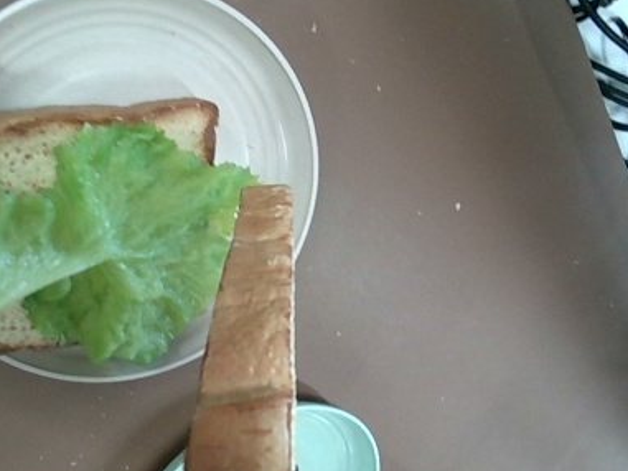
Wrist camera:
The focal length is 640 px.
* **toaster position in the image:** no toaster in this image
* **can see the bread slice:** yes
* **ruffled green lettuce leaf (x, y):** (83,252)
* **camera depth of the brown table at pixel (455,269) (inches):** 19.6
